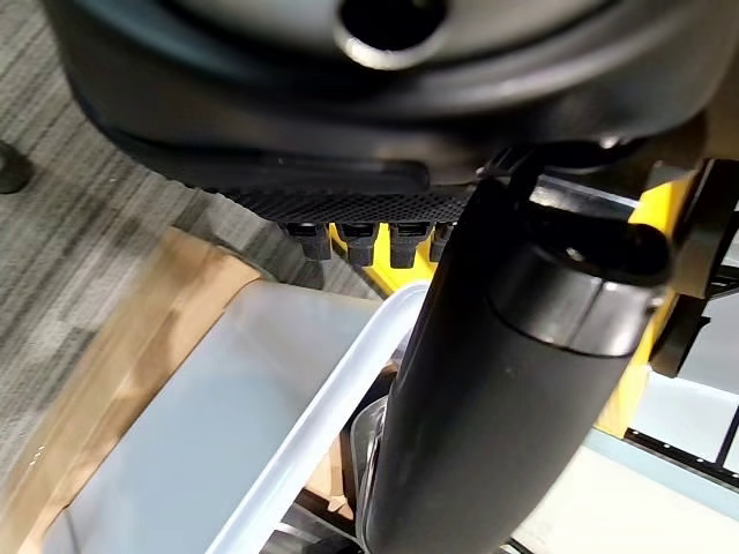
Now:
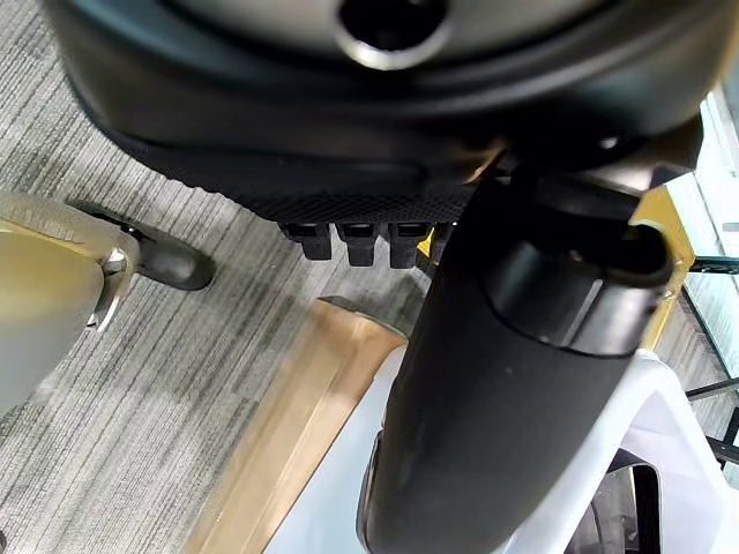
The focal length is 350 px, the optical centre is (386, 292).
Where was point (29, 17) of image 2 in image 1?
out of view
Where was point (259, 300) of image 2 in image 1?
[93, 217]
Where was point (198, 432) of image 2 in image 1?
[14, 361]
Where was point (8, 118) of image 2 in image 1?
out of view
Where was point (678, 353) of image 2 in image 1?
hidden
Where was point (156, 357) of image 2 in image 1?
out of view
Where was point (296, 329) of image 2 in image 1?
[143, 256]
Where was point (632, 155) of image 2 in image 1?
on the gripper
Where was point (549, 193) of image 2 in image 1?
on the gripper
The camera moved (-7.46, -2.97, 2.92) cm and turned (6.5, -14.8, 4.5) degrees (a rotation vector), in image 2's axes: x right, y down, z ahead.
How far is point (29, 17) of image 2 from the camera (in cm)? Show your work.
Same point in image 1: out of view, so can't triangulate
Depth ≈ 41.2 cm
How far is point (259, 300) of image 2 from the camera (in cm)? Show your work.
Same point in image 1: (93, 217)
Lens distortion: small
Corrected for the turn = (93, 217) rotated by (-6.5, 14.8, -4.5) degrees = (222, 282)
Parallax in x = 222 - 259 = -37 px
Pixels from centre = 222 - 386 = -164 px
Depth = (focal length · move right - pixels from centre · move ahead) / parallax = (350 · (-7.46) - (-164) · 2.92) / (-37) = (-2611 - (-478.88)) / (-37) = -2132.12 / (-37) = 57.6 cm
